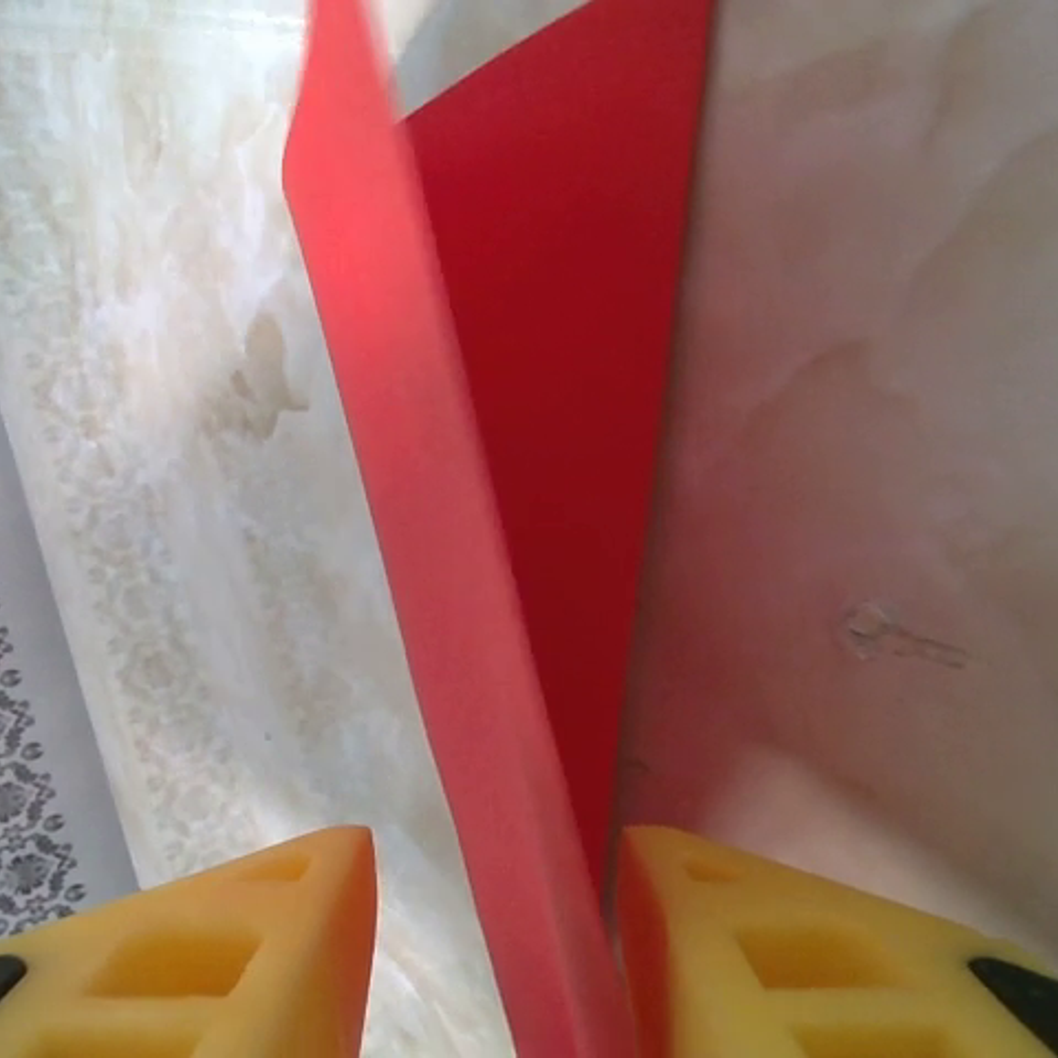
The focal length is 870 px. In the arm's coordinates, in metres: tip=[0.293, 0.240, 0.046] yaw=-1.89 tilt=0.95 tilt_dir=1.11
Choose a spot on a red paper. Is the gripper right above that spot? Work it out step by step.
Red paper: at (490, 241)
Where the gripper would land: (730, 749)
Error right in the picture ≈ -0.041 m
Error up in the picture ≈ 0.064 m
Picture right, in the arm's axes = (cos(yaw), sin(yaw)) = (cos(-1.89), sin(-1.89)) = (-0.314, -0.949)
Picture up, in the arm's axes = (-sin(yaw), cos(yaw)) = (0.949, -0.314)
Move = error right · picture right + error up · picture up = -0.041 · (-0.314, -0.949) + 0.064 · (0.949, -0.314) = (0.074, 0.019) m
New position = tip + move = (0.293, 0.240) + (0.074, 0.019) = (0.367, 0.259) m
Length of the move = √(0.074² + 0.019²) = 0.076 m
Lined up (within 0.02 m)? 0.076 ≥ 0.02, so no
